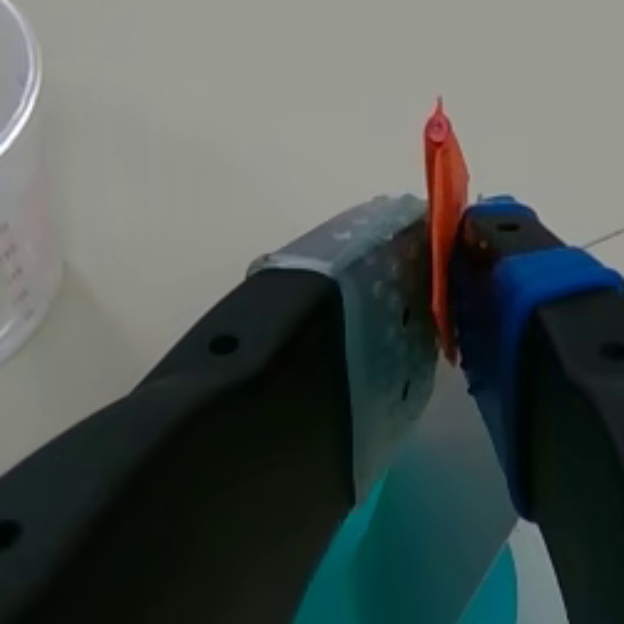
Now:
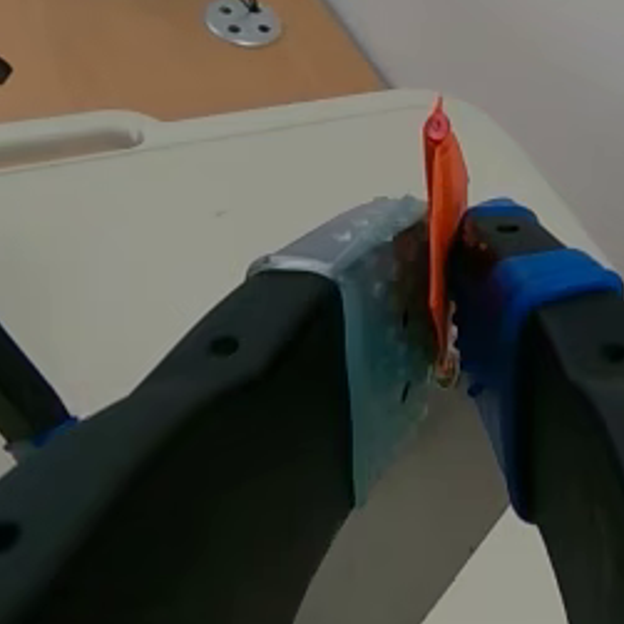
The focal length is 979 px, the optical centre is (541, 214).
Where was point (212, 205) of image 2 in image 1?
out of view
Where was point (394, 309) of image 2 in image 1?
on the gripper
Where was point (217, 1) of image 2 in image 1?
out of view
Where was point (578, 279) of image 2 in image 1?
on the gripper
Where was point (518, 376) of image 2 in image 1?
on the gripper
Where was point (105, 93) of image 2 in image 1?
out of view
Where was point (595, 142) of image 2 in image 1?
out of view
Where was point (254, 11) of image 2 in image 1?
out of view
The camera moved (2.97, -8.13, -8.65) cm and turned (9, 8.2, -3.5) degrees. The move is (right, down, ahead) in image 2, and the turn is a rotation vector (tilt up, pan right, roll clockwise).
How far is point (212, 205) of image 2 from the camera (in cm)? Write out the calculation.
In image 1: out of view, so can't triangulate
Depth by eye ≈ 50.9 cm
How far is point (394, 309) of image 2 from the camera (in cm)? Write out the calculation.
In image 1: it moves with the camera, so can't triangulate
Depth by eye ≈ 11.6 cm
